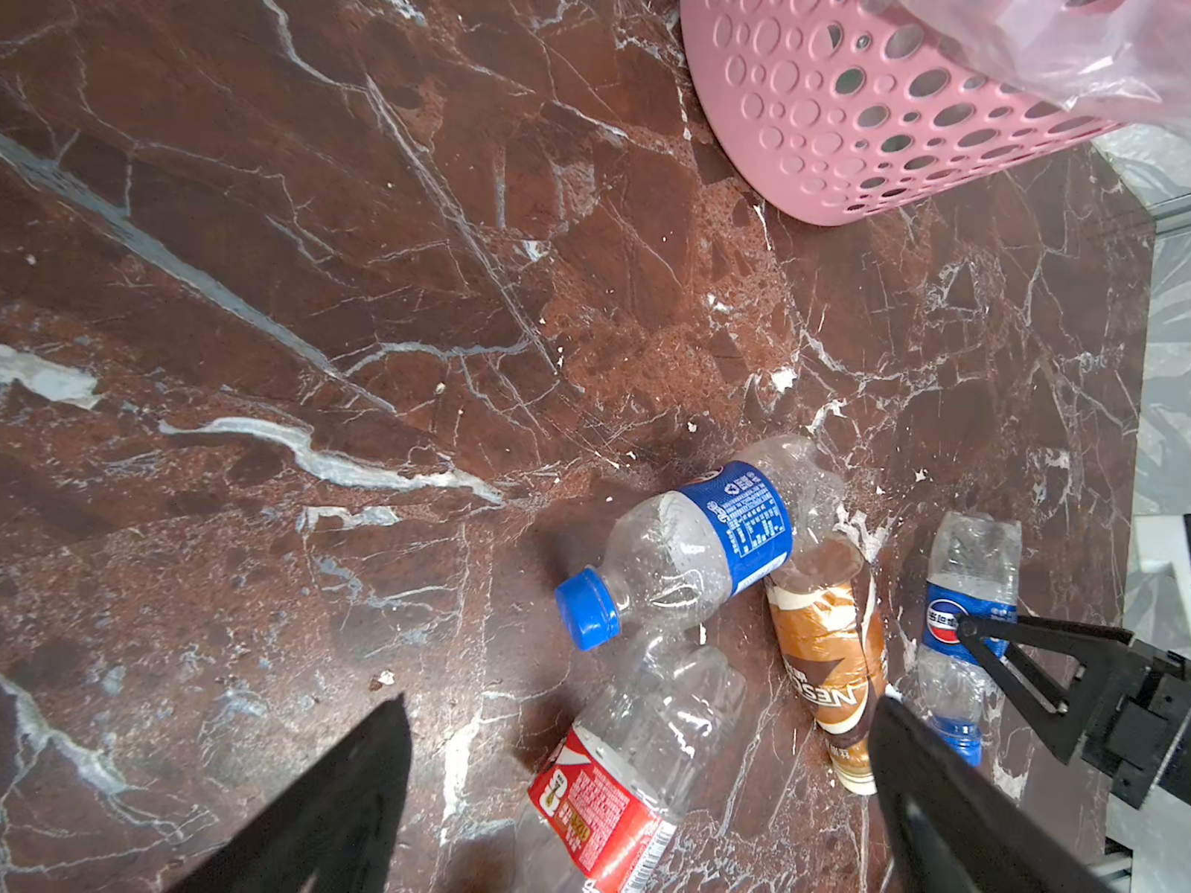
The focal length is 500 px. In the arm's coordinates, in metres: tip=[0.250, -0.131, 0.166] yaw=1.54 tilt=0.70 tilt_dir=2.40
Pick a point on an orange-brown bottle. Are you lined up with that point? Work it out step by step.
Orange-brown bottle: at (827, 618)
Where the gripper would land, going straight down: (467, 577)
Offset right in the picture ≈ 0.172 m
Offset up in the picture ≈ -0.028 m
Picture right, in the arm's axes = (cos(yaw), sin(yaw)) = (cos(1.54), sin(1.54)) = (0.031, 1.000)
Picture up, in the arm's axes = (-sin(yaw), cos(yaw)) = (-1.000, 0.031)
Move = offset right * picture right + offset up * picture up = 0.172 * (0.031, 1.000) + (-0.028) * (-1.000, 0.031) = (0.033, 0.171) m
Target = tip + move = (0.250, -0.131) + (0.033, 0.171) = (0.283, 0.040) m
Length of the move = sqrt(0.033^2 + 0.171^2) = 0.174 m
Lined up (within 0.02 m)? 0.174 >= 0.02, so no
